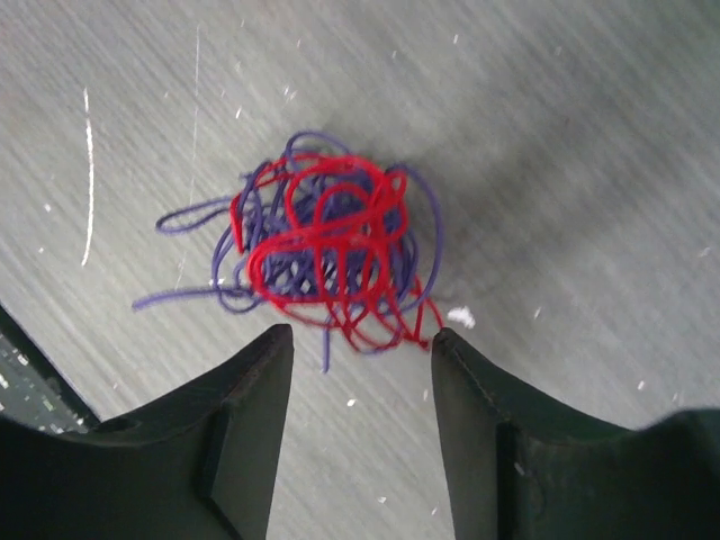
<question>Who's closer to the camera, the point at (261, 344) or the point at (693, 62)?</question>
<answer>The point at (261, 344).</answer>
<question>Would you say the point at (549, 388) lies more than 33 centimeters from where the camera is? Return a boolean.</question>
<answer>False</answer>
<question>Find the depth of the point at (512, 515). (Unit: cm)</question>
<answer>Around 6.3 centimeters.</answer>
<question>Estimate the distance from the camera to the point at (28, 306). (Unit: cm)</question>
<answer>Around 25.4 centimeters.</answer>
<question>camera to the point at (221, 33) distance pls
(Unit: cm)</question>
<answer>Around 18.5 centimeters.</answer>
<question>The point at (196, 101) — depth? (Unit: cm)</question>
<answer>Around 19.5 centimeters.</answer>
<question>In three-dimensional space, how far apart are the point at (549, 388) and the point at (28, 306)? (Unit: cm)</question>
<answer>Around 25.6 centimeters.</answer>
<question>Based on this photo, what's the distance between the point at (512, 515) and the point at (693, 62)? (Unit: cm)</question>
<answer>Around 14.8 centimeters.</answer>
